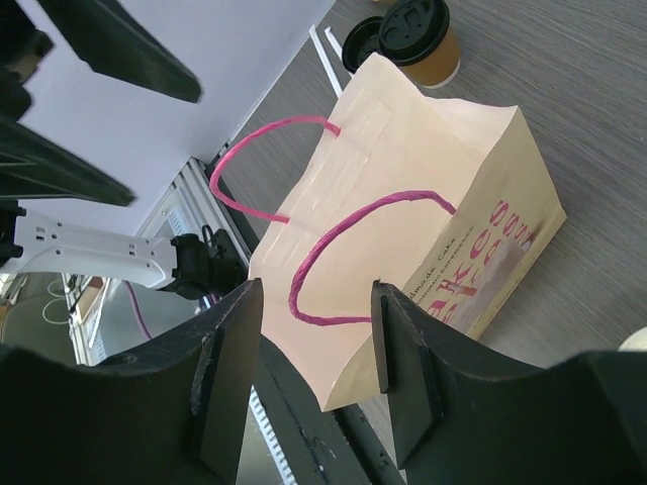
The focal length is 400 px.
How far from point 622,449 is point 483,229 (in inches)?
9.24

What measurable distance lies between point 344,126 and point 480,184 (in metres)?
0.10

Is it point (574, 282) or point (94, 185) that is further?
point (574, 282)

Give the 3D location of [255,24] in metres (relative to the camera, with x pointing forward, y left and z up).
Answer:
(0.707, 0.126, 0.391)

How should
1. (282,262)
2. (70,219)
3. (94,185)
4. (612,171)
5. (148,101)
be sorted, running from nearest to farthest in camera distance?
(94,185)
(282,262)
(612,171)
(148,101)
(70,219)

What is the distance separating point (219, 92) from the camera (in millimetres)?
770

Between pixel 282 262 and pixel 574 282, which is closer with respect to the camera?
pixel 282 262

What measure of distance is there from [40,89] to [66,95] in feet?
0.11

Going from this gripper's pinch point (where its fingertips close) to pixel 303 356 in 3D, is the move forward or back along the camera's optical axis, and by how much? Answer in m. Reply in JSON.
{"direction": "forward", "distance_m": 0.107}

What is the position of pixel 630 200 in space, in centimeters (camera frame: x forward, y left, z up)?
(38.7, -30.2, 4.1)

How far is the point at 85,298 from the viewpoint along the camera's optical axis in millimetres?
997

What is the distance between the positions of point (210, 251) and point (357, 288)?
1.784 ft

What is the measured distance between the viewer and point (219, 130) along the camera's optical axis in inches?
32.91

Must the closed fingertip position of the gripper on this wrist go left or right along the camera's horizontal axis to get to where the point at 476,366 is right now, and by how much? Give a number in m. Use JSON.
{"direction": "right", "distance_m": 0.029}

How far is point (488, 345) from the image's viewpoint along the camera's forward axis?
43.9 cm

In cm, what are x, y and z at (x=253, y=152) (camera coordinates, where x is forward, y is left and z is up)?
(73.7, 13.4, 16.8)

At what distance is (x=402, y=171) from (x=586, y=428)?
21.0 centimetres

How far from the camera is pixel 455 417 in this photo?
60 millimetres

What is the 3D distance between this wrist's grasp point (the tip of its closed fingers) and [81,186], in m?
0.11

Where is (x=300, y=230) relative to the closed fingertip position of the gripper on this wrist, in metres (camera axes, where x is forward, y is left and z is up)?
(0.136, 0.015, 0.026)

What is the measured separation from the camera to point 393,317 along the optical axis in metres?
0.11

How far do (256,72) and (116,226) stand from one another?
452 mm

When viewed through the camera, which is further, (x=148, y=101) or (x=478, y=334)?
(x=148, y=101)

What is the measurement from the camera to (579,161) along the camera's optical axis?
1.377 feet

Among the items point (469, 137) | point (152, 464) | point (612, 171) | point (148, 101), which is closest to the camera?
point (152, 464)

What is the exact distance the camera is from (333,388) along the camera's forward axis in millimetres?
236

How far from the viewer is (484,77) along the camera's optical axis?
19.66 inches
